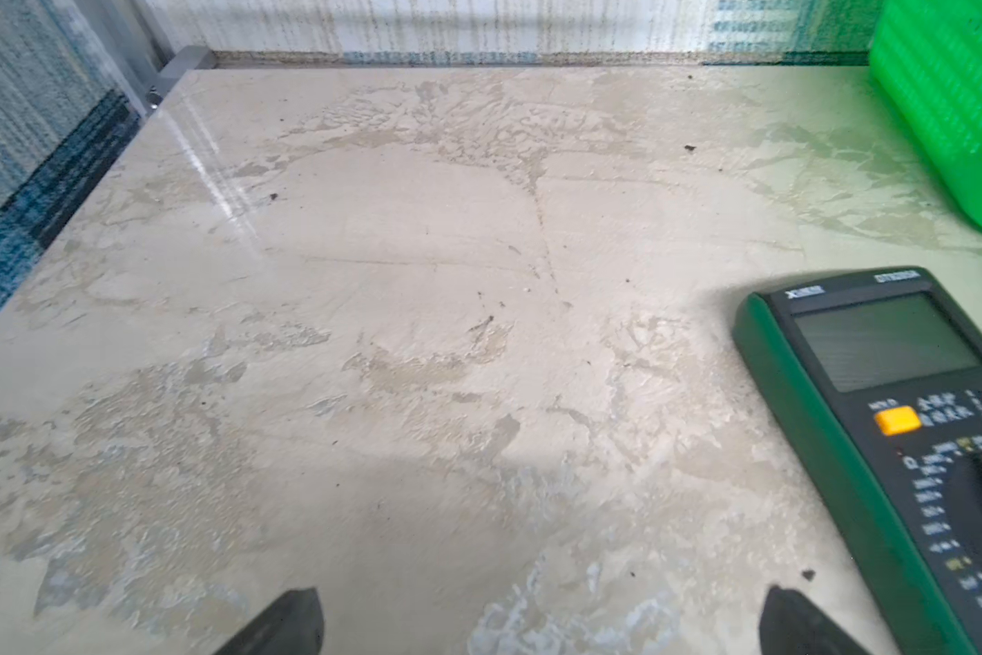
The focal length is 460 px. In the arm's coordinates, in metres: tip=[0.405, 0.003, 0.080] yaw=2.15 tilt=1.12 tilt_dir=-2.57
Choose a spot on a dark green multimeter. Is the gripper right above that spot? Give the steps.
Dark green multimeter: pixel (978, 492)
Where the gripper would land: (541, 650)
Offset right in the picture ≈ 0.140 m
Offset up in the picture ≈ 0.036 m
Picture right, in the arm's axes = (cos(yaw), sin(yaw)) = (cos(2.15), sin(2.15)) = (-0.547, 0.837)
Picture up, in the arm's axes = (-sin(yaw), cos(yaw)) = (-0.837, -0.547)
Move = offset right × picture right + offset up × picture up = 0.140 × (-0.547, 0.837) + 0.036 × (-0.837, -0.547) = (-0.107, 0.097) m
Goal = tip + move = (0.405, 0.003) + (-0.107, 0.097) = (0.298, 0.100) m
Length of the move = √((-0.107)² + 0.097²) = 0.144 m
Lined up (within 0.02 m)? 0.144 ≥ 0.02, so no
